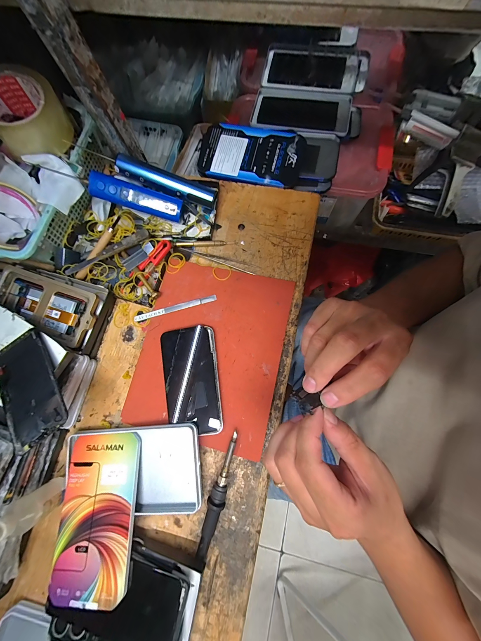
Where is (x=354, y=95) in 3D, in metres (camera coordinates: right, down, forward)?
(0.214, -0.420, 0.436)

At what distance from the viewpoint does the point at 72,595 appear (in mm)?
263

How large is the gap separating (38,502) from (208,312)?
0.30m

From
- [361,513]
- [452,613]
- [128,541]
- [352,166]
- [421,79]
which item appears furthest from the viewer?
[421,79]

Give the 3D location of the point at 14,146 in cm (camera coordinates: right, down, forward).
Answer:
(-31.2, -24.0, 32.3)

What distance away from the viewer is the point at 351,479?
186 mm

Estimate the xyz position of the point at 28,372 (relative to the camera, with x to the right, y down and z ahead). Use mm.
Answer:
(-258, 63, 285)

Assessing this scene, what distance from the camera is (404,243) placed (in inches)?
20.78

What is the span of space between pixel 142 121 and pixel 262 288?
53.9 cm

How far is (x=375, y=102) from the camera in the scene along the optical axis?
0.43m

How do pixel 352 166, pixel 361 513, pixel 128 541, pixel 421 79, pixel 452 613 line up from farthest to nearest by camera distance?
pixel 421 79, pixel 352 166, pixel 128 541, pixel 452 613, pixel 361 513

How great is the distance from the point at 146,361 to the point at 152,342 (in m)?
0.03

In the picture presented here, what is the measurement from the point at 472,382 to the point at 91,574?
46.7 cm

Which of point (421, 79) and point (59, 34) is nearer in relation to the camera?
point (59, 34)

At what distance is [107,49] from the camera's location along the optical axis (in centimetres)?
59.0

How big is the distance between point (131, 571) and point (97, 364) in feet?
0.83

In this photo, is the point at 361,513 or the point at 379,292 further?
the point at 379,292

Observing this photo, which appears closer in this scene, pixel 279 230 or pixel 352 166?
pixel 279 230

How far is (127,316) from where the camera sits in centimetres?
36.7

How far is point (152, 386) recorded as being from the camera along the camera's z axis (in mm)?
333

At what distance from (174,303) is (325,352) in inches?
9.76

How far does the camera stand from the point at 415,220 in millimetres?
473

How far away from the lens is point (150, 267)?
1.184 ft
